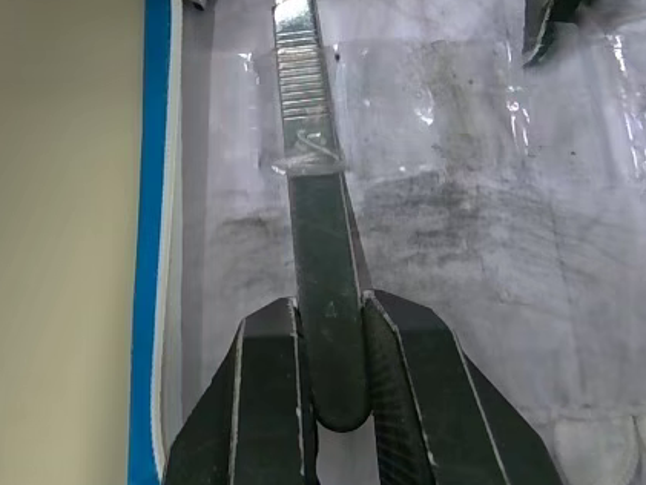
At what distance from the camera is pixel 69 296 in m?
0.11

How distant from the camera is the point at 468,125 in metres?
0.12

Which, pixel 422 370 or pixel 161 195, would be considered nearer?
pixel 422 370

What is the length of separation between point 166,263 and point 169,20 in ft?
0.18

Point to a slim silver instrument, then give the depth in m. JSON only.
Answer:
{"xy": [306, 143], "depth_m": 0.117}

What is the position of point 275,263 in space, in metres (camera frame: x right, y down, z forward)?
(-0.009, 0.004, 0.109)

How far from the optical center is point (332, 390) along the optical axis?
94mm

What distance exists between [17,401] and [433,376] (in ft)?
0.25

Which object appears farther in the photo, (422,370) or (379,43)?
(379,43)

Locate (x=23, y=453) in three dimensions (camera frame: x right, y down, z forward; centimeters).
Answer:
(-5.2, 3.7, 10.0)

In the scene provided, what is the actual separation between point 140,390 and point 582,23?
0.11 m

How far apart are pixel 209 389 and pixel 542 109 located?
0.289 ft

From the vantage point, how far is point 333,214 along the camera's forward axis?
111 mm

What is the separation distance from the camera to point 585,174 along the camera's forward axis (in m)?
0.12

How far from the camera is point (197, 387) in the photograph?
0.10 metres

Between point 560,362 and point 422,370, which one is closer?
point 422,370

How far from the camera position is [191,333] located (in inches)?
4.05

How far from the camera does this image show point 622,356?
0.11 m
